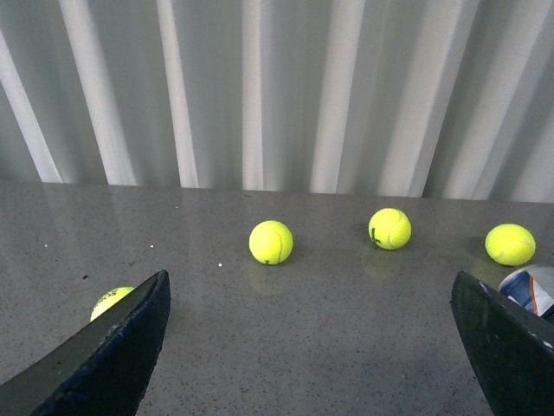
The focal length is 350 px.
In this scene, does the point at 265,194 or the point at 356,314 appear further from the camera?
the point at 265,194

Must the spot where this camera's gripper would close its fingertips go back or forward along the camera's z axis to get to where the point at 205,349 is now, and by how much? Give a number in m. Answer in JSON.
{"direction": "forward", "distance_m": 0.299}

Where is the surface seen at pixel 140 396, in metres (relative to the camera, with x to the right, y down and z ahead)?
(-0.033, 0.045, 0.084)

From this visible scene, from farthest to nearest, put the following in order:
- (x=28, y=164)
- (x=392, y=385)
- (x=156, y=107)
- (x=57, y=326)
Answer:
(x=28, y=164) → (x=156, y=107) → (x=57, y=326) → (x=392, y=385)

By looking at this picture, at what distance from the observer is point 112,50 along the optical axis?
0.603 m

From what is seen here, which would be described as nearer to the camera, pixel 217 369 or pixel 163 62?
pixel 217 369

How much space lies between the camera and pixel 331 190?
74.8cm

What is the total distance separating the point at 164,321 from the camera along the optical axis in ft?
0.315

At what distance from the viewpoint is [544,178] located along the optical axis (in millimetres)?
720

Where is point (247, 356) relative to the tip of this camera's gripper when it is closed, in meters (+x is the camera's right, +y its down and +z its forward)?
(-0.043, 0.143, 0.293)

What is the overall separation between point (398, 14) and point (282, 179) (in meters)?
0.369

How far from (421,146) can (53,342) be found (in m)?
0.683

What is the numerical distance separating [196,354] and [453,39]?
2.067ft

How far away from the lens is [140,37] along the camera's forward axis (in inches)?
23.83

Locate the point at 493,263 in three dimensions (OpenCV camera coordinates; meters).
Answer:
(0.362, 0.084, 0.571)

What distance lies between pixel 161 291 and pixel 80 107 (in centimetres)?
72.2

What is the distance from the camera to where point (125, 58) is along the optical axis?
61.9cm

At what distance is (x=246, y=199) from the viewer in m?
0.716

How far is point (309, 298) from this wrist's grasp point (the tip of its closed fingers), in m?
0.393

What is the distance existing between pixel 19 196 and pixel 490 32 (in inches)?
36.88

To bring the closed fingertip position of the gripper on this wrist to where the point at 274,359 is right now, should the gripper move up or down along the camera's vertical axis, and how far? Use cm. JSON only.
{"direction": "down", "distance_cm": 14.6}

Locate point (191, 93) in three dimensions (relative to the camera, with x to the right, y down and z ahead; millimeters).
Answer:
(-157, -220, 635)

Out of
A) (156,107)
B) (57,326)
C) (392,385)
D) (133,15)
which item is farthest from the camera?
(156,107)

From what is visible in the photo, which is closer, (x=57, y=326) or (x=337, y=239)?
(x=57, y=326)

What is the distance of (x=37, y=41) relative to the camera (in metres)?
0.610

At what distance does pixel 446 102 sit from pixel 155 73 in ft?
1.802

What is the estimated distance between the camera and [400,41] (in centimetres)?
60.7
